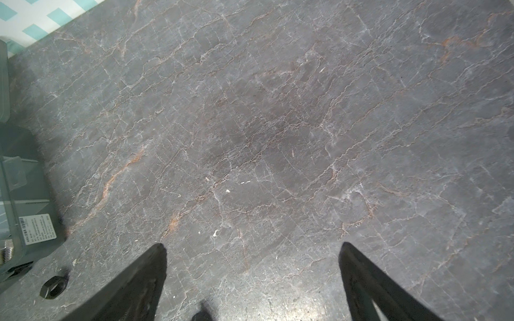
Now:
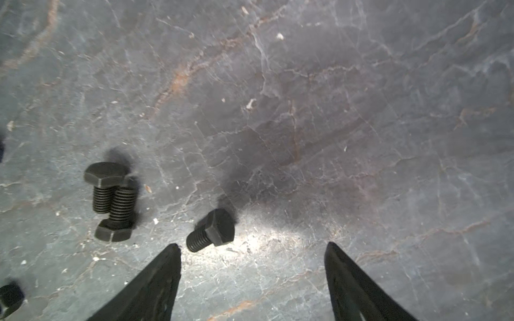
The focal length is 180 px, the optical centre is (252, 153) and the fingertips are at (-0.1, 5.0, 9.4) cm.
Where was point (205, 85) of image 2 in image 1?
[188, 224]
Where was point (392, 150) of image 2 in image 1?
[306, 255]
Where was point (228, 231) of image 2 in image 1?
out of view
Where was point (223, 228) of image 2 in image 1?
out of view
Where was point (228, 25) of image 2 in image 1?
[199, 188]
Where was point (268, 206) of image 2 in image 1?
[233, 306]
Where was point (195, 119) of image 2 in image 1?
[183, 247]
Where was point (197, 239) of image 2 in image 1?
out of view
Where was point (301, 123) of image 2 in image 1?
[247, 242]
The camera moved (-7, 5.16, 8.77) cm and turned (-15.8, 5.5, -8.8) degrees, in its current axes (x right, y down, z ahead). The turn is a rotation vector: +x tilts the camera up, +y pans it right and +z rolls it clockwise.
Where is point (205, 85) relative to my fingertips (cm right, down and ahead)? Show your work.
In image 1: (188, 224)
Lens distortion: small, but non-square pixels can throw off triangulation
Depth ≈ 13.1 cm
Right of the camera ≈ -3.4 cm
Down from the camera ≈ -4.6 cm
From the fingertips = (right, down, depth) - fingertips = (-3.4, -4.6, 13.1) - (-0.1, 5.0, 9.4) = (-3.3, -9.6, 3.7) cm
Between the fingers? no
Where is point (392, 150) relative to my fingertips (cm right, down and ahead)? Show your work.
In image 1: (306, 255)
Lens distortion: small
Without the rotation = (306, 255) rotated by (15.8, -5.5, 8.8) degrees = (272, 201)
Shift in x = 272 - 392 = -120 px
Pixels from centre = 272 - 252 = 20 px
Depth = (focal length · move right - pixels from centre · move ahead) / shift = (180 · (-7) - 20 · 8.77) / (-120) = (-1260 - 175.4) / (-120) = -1435.4 / (-120) = 12.0 cm
Right of the camera = (x - centre x) · depth / focal length = (392 - 252) · 12.0 / 180 = 9.3 cm
Down from the camera = (y - centre y) · depth / focal length = (150 - 153) · 12.0 / 180 = -0.2 cm
From the fingertips = (right, down, depth) - fingertips = (9.3, -0.2, 12.0) - (-0.1, 5.0, 9.4) = (9.4, -5.2, 2.6) cm
Between the fingers? no
